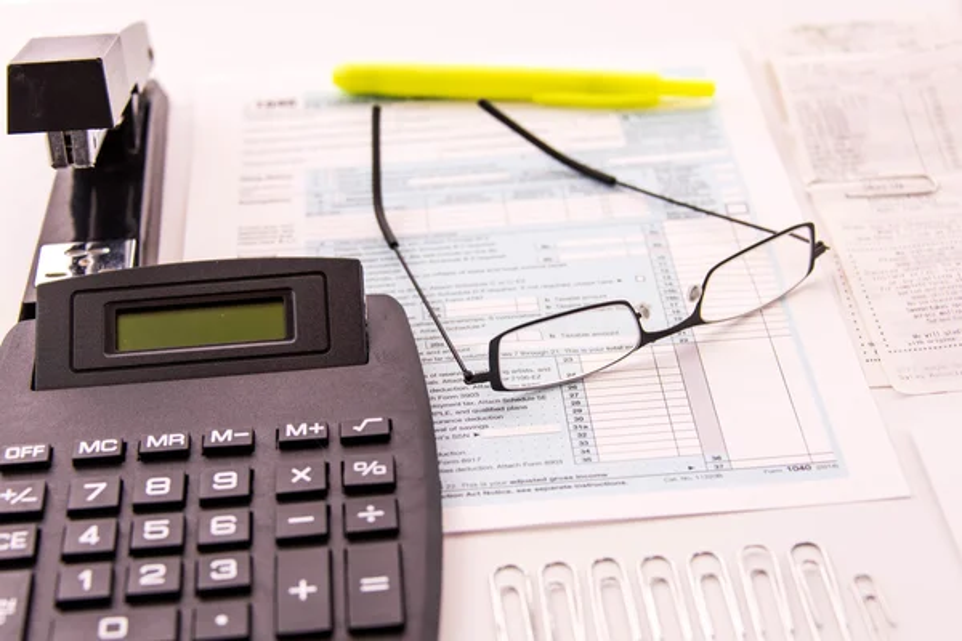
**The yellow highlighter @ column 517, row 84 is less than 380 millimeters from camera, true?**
no

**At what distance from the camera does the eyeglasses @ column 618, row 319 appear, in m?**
0.486 meters

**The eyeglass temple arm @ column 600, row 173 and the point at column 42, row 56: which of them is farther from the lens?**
the eyeglass temple arm @ column 600, row 173

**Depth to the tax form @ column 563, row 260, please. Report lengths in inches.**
20.0 inches

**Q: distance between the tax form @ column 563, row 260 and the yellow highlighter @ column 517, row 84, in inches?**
3.5 inches

